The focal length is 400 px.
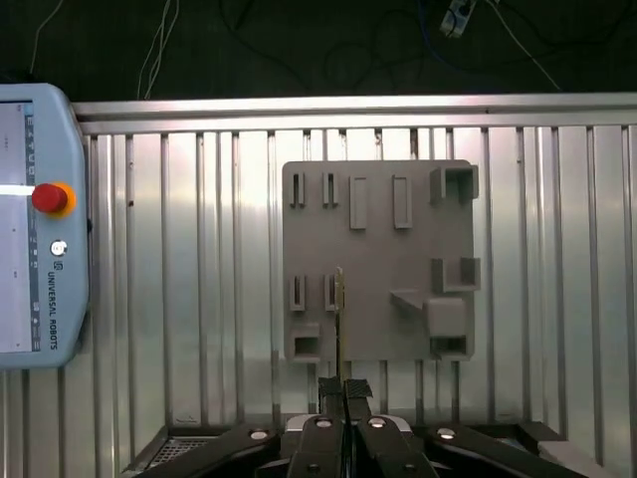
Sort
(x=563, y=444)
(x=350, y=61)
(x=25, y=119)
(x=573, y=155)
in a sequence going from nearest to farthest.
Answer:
(x=563, y=444) < (x=25, y=119) < (x=573, y=155) < (x=350, y=61)

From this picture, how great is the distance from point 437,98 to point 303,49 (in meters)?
0.967

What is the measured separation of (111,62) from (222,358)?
1.252 metres

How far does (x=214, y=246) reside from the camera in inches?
17.20

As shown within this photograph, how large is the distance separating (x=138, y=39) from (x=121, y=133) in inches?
42.05

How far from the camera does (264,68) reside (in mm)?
1267

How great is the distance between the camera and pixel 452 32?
4.161ft

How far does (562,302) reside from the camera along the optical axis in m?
0.436

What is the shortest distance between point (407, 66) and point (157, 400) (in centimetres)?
121.4

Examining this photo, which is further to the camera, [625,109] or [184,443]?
[625,109]

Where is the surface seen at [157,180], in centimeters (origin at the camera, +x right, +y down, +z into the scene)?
(-17.7, -7.2, 43.8)

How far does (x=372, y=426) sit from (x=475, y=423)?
0.375 metres

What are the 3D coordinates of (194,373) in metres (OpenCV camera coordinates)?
(-0.135, 0.143, 0.435)

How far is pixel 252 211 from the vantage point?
0.438 m

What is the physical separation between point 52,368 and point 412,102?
1.640ft

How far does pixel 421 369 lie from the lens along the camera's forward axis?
43.6 centimetres

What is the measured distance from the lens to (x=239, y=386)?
43.5 cm

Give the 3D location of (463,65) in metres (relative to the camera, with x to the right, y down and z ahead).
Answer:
(0.474, -0.582, 1.267)

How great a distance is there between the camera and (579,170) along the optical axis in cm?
43.9

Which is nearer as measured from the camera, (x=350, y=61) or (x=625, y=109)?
(x=625, y=109)

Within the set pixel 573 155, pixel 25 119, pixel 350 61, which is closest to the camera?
pixel 25 119

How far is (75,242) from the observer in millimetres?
403
